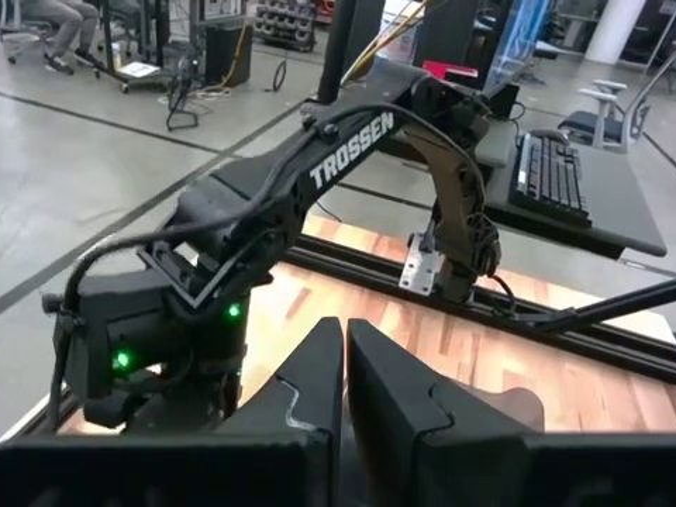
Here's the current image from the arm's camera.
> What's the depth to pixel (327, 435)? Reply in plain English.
Roughly 0.06 m.
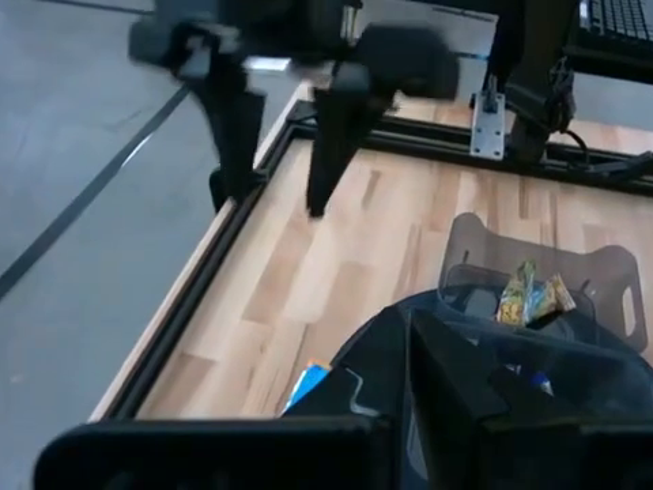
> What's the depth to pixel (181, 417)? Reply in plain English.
Roughly 0.43 m.
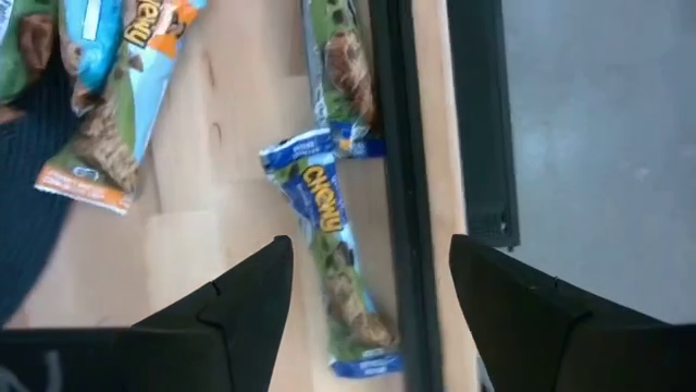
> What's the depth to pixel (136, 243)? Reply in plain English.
Roughly 0.20 m.
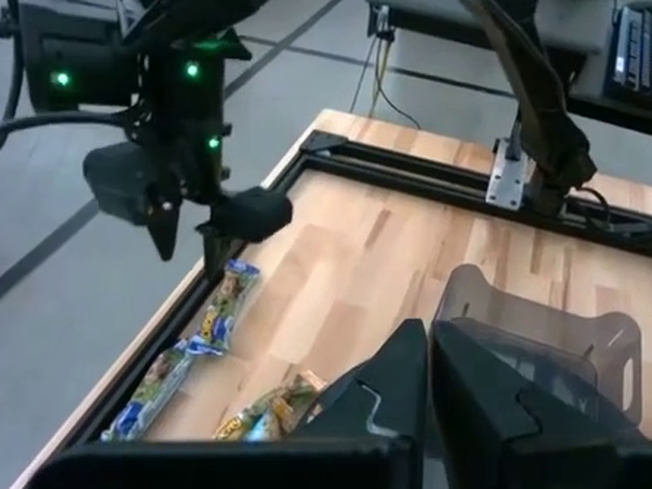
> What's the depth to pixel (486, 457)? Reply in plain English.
Roughly 0.06 m.
